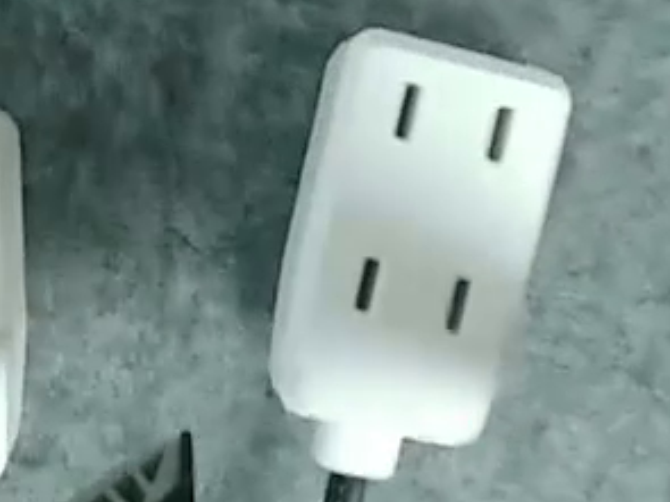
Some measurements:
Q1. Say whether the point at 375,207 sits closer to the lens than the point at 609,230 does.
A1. yes

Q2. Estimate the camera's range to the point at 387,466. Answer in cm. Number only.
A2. 13.8

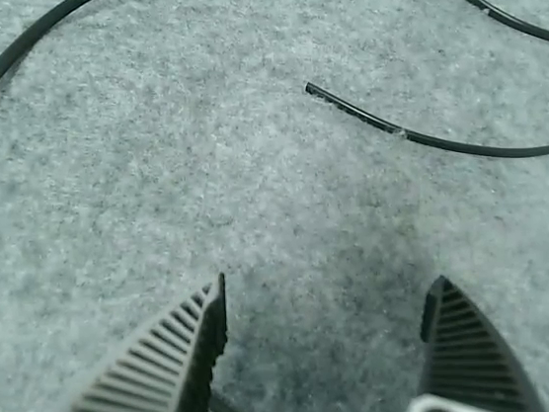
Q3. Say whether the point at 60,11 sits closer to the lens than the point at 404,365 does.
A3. no

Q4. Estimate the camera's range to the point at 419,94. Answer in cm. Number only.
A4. 21.4

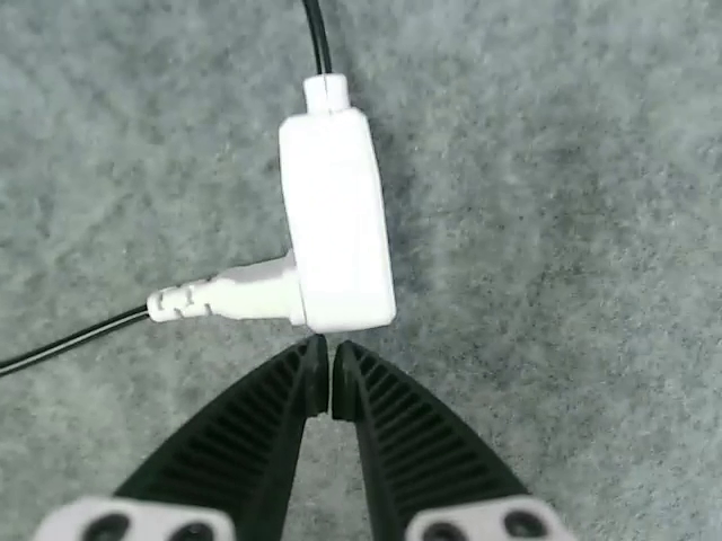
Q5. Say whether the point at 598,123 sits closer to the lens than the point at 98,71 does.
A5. no

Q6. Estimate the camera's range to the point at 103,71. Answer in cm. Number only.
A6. 11.4

